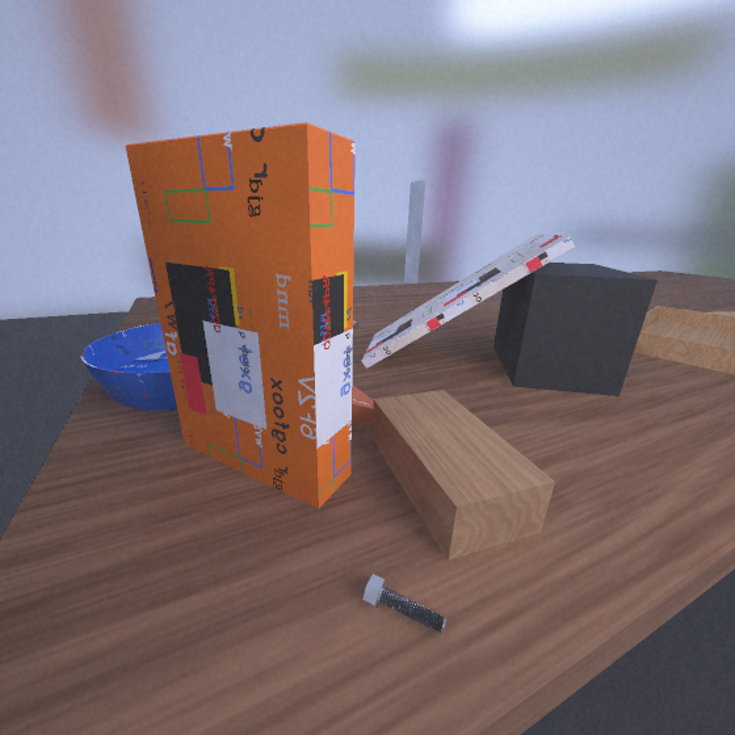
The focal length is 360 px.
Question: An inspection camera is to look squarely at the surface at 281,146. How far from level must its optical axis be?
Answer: Approximately 0°

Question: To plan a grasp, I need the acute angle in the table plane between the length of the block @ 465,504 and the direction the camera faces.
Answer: Approximately 20°

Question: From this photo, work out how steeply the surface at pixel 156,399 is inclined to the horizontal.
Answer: Approximately 69°

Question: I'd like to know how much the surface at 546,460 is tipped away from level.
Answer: Approximately 0°

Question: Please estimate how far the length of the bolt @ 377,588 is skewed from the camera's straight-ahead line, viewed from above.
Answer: Approximately 63°

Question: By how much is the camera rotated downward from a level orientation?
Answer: Approximately 22°

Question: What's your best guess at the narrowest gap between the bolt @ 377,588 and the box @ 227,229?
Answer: Approximately 1.9 in

